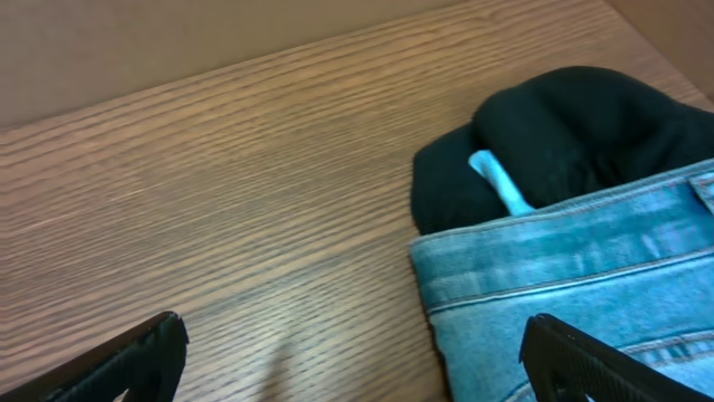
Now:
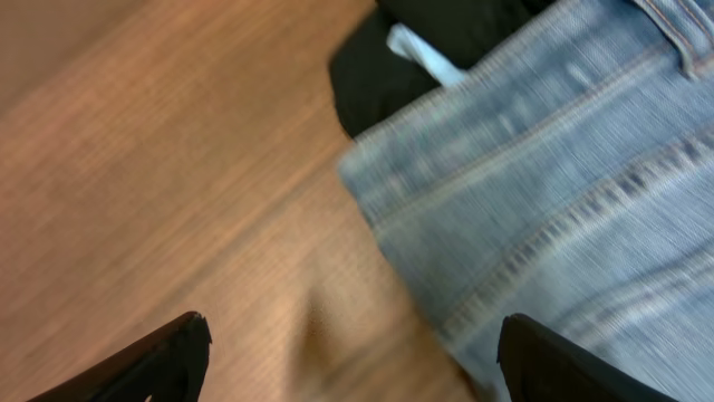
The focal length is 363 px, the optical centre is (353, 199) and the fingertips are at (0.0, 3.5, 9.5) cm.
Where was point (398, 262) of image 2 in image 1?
[456, 347]
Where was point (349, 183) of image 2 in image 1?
[426, 262]
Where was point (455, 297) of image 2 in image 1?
[500, 395]
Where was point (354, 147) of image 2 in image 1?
[441, 231]
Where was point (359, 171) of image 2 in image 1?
[441, 254]
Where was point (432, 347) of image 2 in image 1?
out of view
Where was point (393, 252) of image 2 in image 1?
[453, 337]
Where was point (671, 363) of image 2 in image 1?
out of view
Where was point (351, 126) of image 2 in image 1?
[422, 215]
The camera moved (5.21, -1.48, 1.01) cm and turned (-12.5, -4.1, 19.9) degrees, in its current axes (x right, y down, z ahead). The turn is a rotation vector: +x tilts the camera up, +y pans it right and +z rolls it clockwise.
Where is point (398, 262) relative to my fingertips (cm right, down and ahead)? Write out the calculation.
In image 1: (456, 347)
Lens distortion: small
Without the rotation = (456, 347) rotated by (12.5, 4.1, -19.9) degrees = (508, 219)
Shift in x = 508 - 398 = 110 px
Pixels from centre = 508 - 353 = 155 px
Depth = (focal length · move right - pixels from centre · move ahead) / shift = (363 · 5.21 - 155 · 1.01) / 110 = (1891.23 - 156.55) / 110 = 1734.68 / 110 = 15.8 cm
Right of the camera = (x - centre x) · depth / focal length = (398 - 353) · 15.8 / 363 = 2.0 cm
Down from the camera = (y - centre y) · depth / focal length = (262 - 199) · 15.8 / 363 = 2.7 cm
Offset = (right, down, depth) - fingertips = (2.0, 2.7, 15.8) - (0.0, 3.5, 9.5) = (2.0, -0.8, 6.3) cm
Would closing now pinch that exact spot? no
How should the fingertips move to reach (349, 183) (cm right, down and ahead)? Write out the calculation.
In image 1: (426, 262)
Lens distortion: small
Without the rotation = (426, 262) rotated by (12.5, 4.1, -19.9) degrees = (456, 151)
Shift in x = 456 - 349 = 107 px
Pixels from centre = 456 - 353 = 103 px
Depth = (focal length · move right - pixels from centre · move ahead) / shift = (363 · 5.21 - 103 · 1.01) / 107 = (1891.23 - 104.03) / 107 = 1787.2 / 107 = 16.7 cm
Right of the camera = (x - centre x) · depth / focal length = (349 - 353) · 16.7 / 363 = -0.2 cm
Down from the camera = (y - centre y) · depth / focal length = (183 - 199) · 16.7 / 363 = -0.7 cm
Offset = (right, down, depth) - fingertips = (-0.2, -0.7, 16.7) - (0.0, 3.5, 9.5) = (-0.2, -4.2, 7.2) cm
Would closing now pinch that exact spot? no
